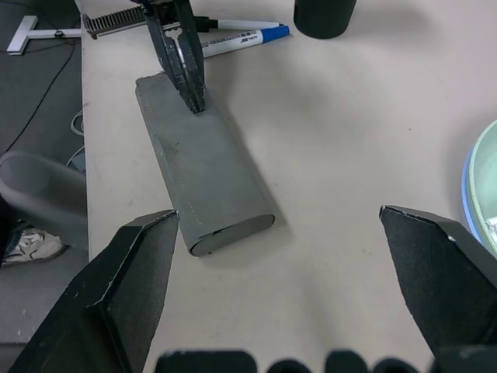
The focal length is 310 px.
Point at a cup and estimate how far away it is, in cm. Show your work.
Position in the image: (325, 15)
Endpoints: (293, 19), (349, 19)
Size in pixels = 349 - 293 = 56 px
Actual size ≈ 5.3 cm
Depth = focal length * actual size / size in pixels = 310 * 5.3 / 56 = 29.3 cm
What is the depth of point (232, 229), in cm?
18.0
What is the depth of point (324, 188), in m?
0.215
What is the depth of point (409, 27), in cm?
30.4
